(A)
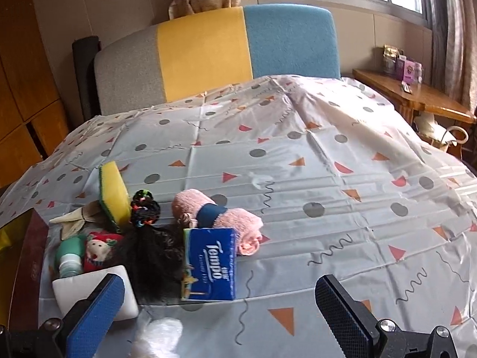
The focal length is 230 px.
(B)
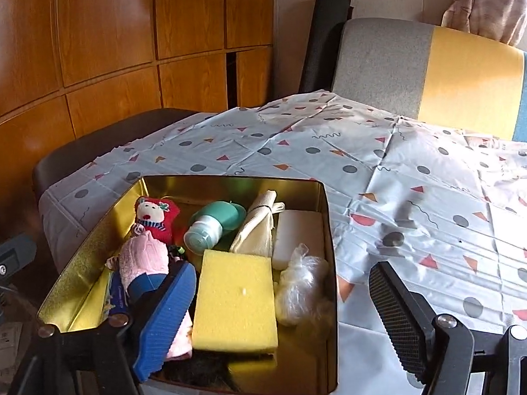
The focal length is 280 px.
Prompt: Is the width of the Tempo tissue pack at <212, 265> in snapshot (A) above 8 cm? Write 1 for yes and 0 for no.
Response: 0

